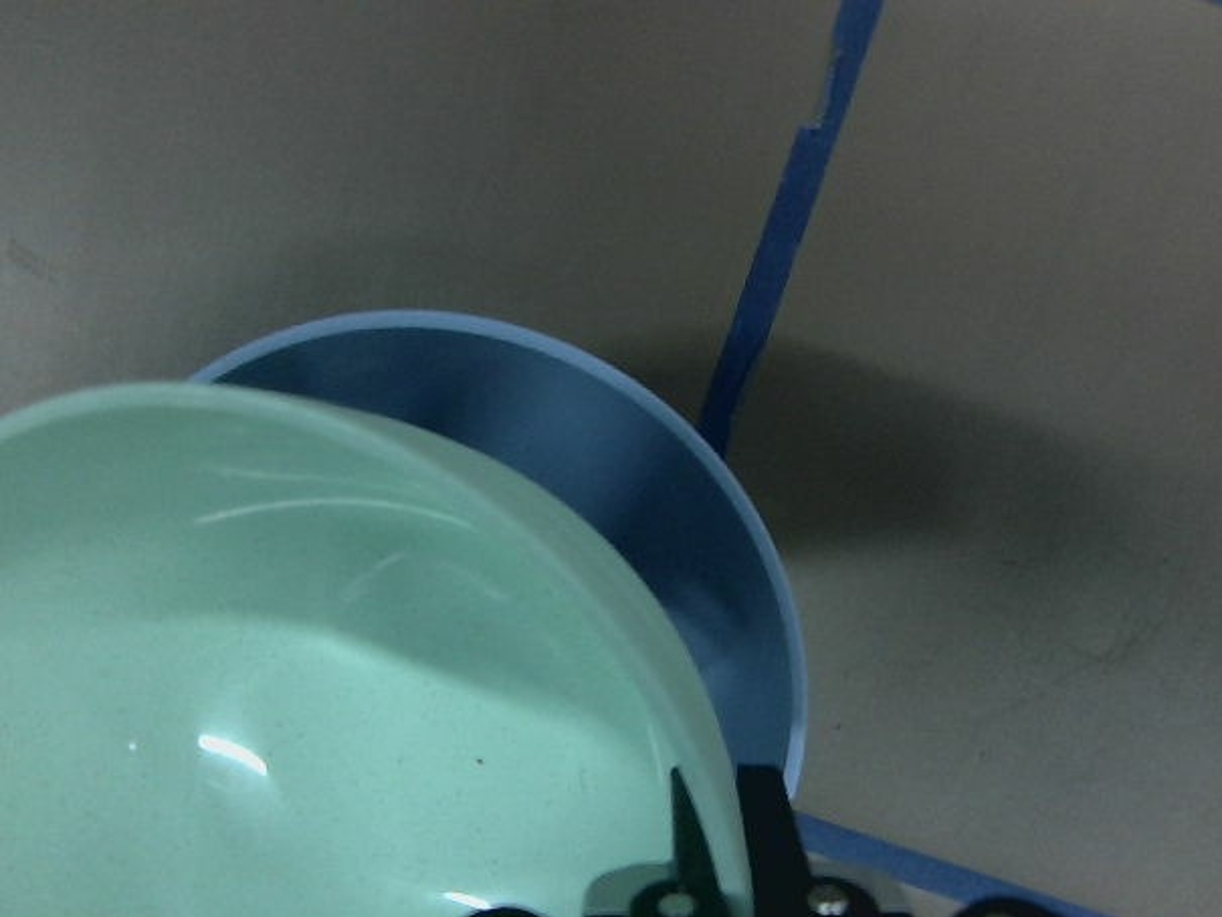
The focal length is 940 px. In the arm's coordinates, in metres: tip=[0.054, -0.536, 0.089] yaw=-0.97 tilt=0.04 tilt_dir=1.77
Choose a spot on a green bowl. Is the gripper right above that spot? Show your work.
Green bowl: at (338, 695)
Where the gripper would land: (716, 718)
Gap right in the image ≈ -0.079 m
Gap up in the image ≈ 0.012 m
Image right, in the arm's axes = (cos(yaw), sin(yaw)) = (cos(-0.97), sin(-0.97)) = (0.565, -0.825)
Image up, in the arm's axes = (-sin(yaw), cos(yaw)) = (0.825, 0.565)
Move = gap right × image right + gap up × image up = -0.079 × (0.565, -0.825) + 0.012 × (0.825, 0.565) = (-0.035, 0.072) m
Target = tip + move = (0.054, -0.536) + (-0.035, 0.072) = (0.019, -0.464) m
Distance to move = √((-0.035)² + 0.072²) = 0.080 m
Lined up (within 0.02 m)? 0.080 ≥ 0.02, so no
